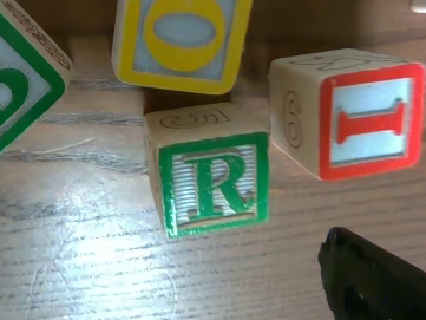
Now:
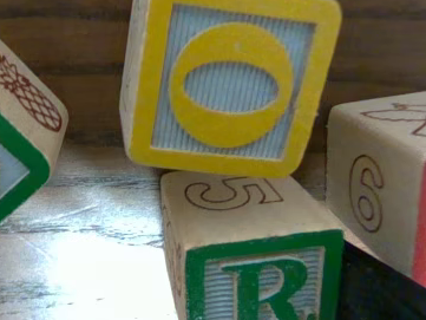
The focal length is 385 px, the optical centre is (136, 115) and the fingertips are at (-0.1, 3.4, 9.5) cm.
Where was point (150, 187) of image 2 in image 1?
[136, 123]
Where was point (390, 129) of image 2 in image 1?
[304, 68]
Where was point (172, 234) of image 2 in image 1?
[151, 146]
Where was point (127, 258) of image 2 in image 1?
[119, 181]
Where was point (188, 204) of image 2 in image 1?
[162, 127]
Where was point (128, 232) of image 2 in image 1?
[119, 160]
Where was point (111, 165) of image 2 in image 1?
[105, 107]
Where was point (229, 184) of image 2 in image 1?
[193, 115]
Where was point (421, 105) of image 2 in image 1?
[332, 56]
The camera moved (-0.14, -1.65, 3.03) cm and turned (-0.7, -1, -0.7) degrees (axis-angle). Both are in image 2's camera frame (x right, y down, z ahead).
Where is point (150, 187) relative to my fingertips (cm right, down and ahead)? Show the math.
Same point in image 1: (136, 123)
Lens distortion: small
Corrected for the turn = (136, 123) rotated by (0.7, 1, 0.7) degrees = (143, 118)
Disparity in y = 118 - 187 = -69 px
Pixels from centre = 118 - 115 = 3 px
Depth = (focal length · move down - pixels from centre · move ahead) / disparity = (385 · (-1.65) - 3 · 3.03) / (-69) = (-635.25 - 9.09) / (-69) = -644.34 / (-69) = 9.3 cm
Right of the camera = (x - centre x) · depth / focal length = (150 - 136) · 9.3 / 385 = 0.3 cm
Down from the camera = (y - centre y) · depth / focal length = (187 - 115) · 9.3 / 385 = 1.7 cm
From the fingertips = (right, down, depth) - fingertips = (0.3, 1.7, 9.3) - (-0.1, 3.4, 9.5) = (0.4, -1.7, -0.2) cm
Between the fingers? maybe
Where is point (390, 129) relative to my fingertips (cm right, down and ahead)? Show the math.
Same point in image 1: (304, 68)
Lens distortion: small
Corrected for the turn = (304, 68) rotated by (0.7, 1, 0.7) degrees = (313, 65)
Disparity in x = 313 - 390 = -77 px
Pixels from centre = 313 - 136 = 177 px
Depth = (focal length · move right - pixels from centre · move ahead) / disparity = (385 · (-0.14) - 177 · 3.03) / (-77) = (-53.9 - 536.31) / (-77) = -590.21 / (-77) = 7.7 cm
Right of the camera = (x - centre x) · depth / focal length = (390 - 136) · 7.7 / 385 = 5.1 cm
Down from the camera = (y - centre y) · depth / focal length = (129 - 115) · 7.7 / 385 = 0.3 cm
From the fingertips = (right, down, depth) - fingertips = (5.1, 0.3, 7.7) - (-0.1, 3.4, 9.5) = (5.2, -3.1, -1.8) cm
Between the fingers? no
